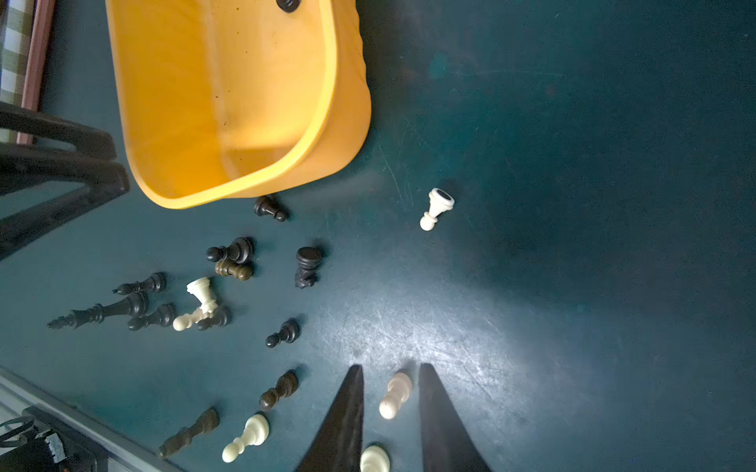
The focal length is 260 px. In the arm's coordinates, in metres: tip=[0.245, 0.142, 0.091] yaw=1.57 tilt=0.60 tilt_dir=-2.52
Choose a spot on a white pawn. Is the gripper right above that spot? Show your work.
White pawn: pixel (400, 384)
Going straight down, the gripper lands at: (431, 317)
Offset right in the image ≈ -0.020 m
Offset up in the image ≈ -0.042 m
Image right, in the arm's axes = (cos(yaw), sin(yaw)) = (cos(1.57), sin(1.57)) = (0.001, 1.000)
Image up, in the arm's axes = (-sin(yaw), cos(yaw)) = (-1.000, 0.001)
Move = offset right × image right + offset up × image up = -0.020 × (0.001, 1.000) + (-0.042) × (-1.000, 0.001) = (0.042, -0.020) m
Target = tip + move = (0.245, 0.142) + (0.042, -0.020) = (0.287, 0.122) m
Distance to move = √(0.042² + (-0.020)²) = 0.047 m
Lined up (within 0.02 m)? 0.047 ≥ 0.02, so no
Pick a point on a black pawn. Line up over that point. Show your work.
Black pawn: pixel (287, 335)
Going straight down, the gripper lands at: (431, 317)
Offset right in the image ≈ -0.111 m
Offset up in the image ≈ -0.023 m
Image right, in the arm's axes = (cos(yaw), sin(yaw)) = (cos(1.57), sin(1.57)) = (0.001, 1.000)
Image up, in the arm's axes = (-sin(yaw), cos(yaw)) = (-1.000, 0.001)
Move = offset right × image right + offset up × image up = -0.111 × (0.001, 1.000) + (-0.023) × (-1.000, 0.001) = (0.023, -0.111) m
Target = tip + move = (0.245, 0.142) + (0.023, -0.111) = (0.268, 0.031) m
Distance to move = √(0.023² + (-0.111)²) = 0.113 m
Already lined up (within 0.02 m)? 0.113 ≥ 0.02, so no
